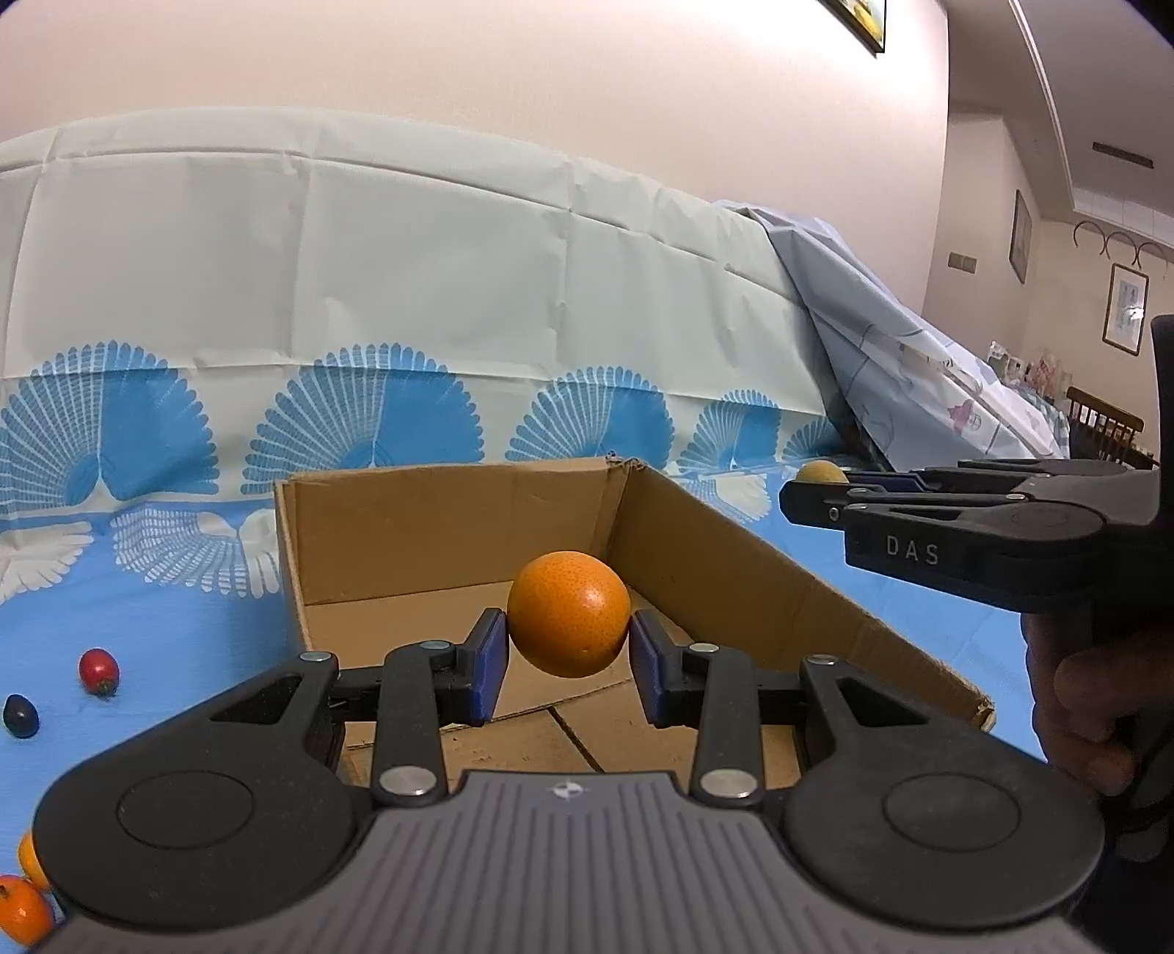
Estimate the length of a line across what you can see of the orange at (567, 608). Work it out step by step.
True size ≈ 3.6 cm
Edge pixels: (555, 675), (579, 552)
Apparent size = √((579 − 555)² + (675 − 552)²) = 125 px
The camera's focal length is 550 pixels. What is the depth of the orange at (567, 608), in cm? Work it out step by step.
Depth = focal length × true size / apparent size = 550 × 3.6 / 125 = 15.8 cm
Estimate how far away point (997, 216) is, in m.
2.091
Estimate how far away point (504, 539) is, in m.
0.424
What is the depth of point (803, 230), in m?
0.875
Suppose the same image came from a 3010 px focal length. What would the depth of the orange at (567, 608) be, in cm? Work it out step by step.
Depth = focal length × true size / apparent size = 3010 × 3.6 / 125 = 86.7 cm
